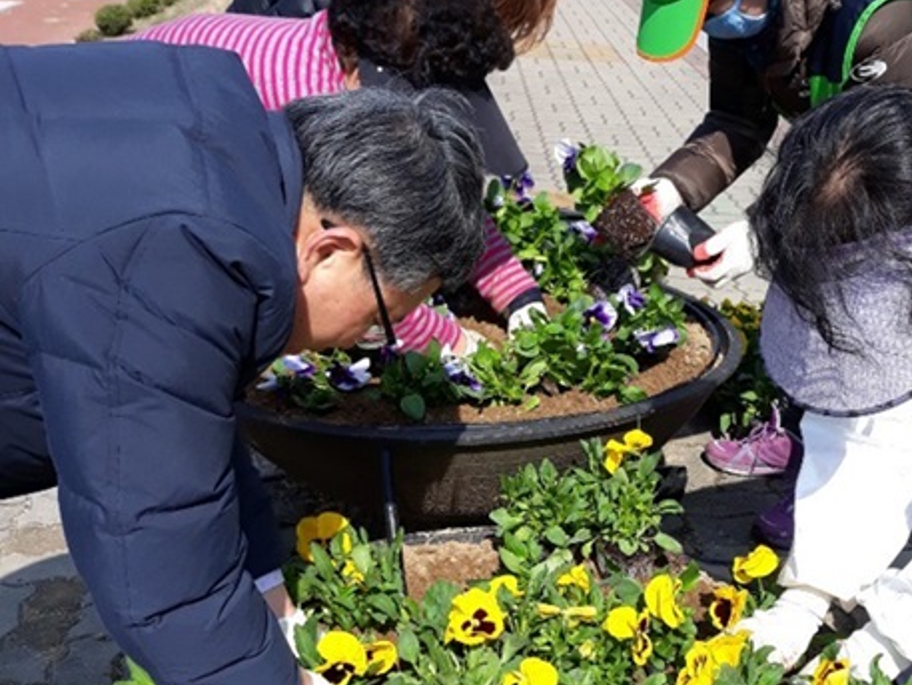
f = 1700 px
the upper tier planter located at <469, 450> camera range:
274 cm
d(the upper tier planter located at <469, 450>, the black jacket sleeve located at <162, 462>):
112 cm
